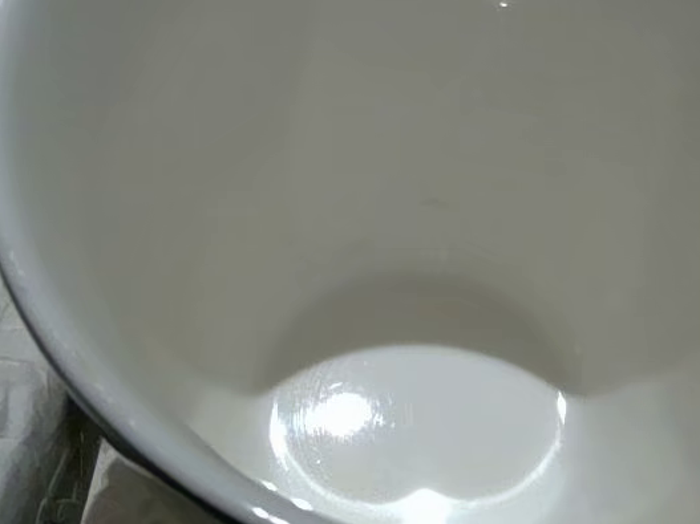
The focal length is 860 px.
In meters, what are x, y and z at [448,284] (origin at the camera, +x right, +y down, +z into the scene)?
(0.017, 0.004, 0.149)

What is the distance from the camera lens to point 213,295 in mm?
126

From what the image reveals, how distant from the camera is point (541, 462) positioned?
0.138 meters

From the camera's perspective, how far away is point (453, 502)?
0.136m

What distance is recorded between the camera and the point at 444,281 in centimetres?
14.9

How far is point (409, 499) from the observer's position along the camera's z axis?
136mm

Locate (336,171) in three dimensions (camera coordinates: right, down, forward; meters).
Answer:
(-0.002, -0.014, 0.137)

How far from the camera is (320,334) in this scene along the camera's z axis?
0.474 feet

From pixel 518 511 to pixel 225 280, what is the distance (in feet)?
0.193

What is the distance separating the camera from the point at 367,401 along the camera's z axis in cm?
14.3

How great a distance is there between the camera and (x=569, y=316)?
0.143 metres

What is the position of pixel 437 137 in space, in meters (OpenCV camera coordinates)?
(0.014, -0.019, 0.137)

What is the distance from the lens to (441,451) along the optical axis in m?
0.140

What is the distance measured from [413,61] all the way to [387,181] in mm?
20

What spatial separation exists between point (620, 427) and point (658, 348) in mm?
14
